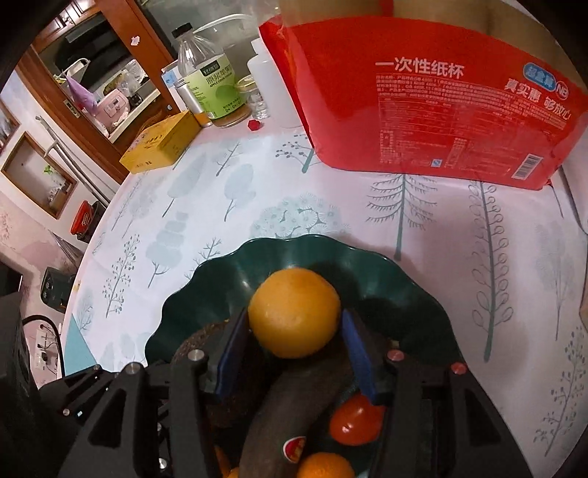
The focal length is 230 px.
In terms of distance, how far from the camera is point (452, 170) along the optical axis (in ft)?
0.507

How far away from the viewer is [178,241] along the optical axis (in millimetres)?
230

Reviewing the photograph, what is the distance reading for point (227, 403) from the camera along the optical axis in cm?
9.3

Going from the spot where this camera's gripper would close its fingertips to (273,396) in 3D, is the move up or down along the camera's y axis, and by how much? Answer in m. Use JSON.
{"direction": "down", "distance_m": 0.041}

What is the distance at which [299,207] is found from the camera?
20.0 centimetres

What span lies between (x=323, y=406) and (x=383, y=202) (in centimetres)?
16.0

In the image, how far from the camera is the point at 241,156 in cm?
26.2

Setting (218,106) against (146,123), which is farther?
(146,123)

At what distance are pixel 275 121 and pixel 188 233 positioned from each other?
18.5cm

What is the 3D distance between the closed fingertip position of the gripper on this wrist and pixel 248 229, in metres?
0.106

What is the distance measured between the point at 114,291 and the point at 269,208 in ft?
0.822

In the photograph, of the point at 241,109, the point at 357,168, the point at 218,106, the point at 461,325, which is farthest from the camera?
the point at 241,109

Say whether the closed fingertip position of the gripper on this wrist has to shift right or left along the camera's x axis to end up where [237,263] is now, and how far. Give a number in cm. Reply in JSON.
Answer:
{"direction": "left", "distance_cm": 4.5}

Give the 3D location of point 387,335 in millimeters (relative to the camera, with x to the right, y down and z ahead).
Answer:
(57, 51, 125)

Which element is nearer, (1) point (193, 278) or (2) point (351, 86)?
(2) point (351, 86)

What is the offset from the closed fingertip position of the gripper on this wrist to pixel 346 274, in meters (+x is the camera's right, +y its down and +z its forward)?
(0.032, -0.023, 0.012)

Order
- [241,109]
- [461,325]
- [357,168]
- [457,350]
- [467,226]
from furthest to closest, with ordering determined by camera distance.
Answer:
[241,109], [357,168], [467,226], [461,325], [457,350]

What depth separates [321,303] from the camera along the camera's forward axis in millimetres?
110

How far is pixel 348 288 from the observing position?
141 millimetres

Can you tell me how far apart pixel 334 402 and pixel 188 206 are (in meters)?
0.256

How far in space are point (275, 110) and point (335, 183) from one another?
0.139 meters

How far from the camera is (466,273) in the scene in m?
0.133

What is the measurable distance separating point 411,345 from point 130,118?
4.627 feet

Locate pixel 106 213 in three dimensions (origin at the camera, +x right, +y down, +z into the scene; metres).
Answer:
(-0.410, -0.087, 0.355)

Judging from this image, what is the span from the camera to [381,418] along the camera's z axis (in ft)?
0.296

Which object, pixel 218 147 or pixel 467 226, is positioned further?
pixel 218 147

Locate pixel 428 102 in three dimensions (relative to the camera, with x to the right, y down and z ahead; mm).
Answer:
(85, -96, 100)
